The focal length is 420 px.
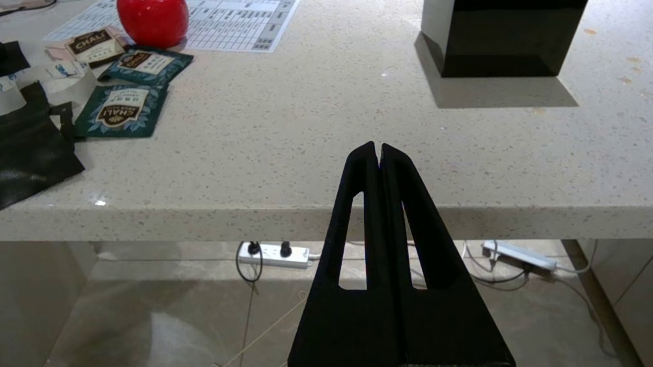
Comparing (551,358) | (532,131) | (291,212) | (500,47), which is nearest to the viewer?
(291,212)

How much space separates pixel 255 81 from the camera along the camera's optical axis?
0.467 m

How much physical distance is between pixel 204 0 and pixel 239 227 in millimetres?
465

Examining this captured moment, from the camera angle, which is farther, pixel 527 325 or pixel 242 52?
pixel 527 325

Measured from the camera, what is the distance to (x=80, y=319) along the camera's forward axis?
126.6 cm

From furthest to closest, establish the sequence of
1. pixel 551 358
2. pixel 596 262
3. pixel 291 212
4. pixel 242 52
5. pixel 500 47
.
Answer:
pixel 596 262
pixel 551 358
pixel 242 52
pixel 500 47
pixel 291 212

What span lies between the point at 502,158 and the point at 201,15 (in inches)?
18.38

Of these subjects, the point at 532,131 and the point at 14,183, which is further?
the point at 532,131

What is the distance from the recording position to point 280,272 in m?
1.350

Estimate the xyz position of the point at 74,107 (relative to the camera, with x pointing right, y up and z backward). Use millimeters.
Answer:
(-246, 75, -424)

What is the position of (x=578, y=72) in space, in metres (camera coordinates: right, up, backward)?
(0.289, 0.128, -0.475)

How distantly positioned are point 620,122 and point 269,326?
105.7cm

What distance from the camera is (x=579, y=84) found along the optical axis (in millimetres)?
455

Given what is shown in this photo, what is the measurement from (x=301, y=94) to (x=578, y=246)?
127.3cm

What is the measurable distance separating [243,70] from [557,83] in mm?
349

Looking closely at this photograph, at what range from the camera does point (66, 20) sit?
601 millimetres

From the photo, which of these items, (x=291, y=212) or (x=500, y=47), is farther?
(x=500, y=47)

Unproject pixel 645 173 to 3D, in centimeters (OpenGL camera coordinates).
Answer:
(26.7, 0.8, -34.5)

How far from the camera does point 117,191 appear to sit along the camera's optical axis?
33.9cm

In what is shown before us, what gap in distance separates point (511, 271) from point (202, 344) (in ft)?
3.086

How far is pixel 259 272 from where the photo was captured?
1.356m

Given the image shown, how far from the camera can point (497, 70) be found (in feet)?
1.515

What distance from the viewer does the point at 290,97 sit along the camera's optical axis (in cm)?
44.0
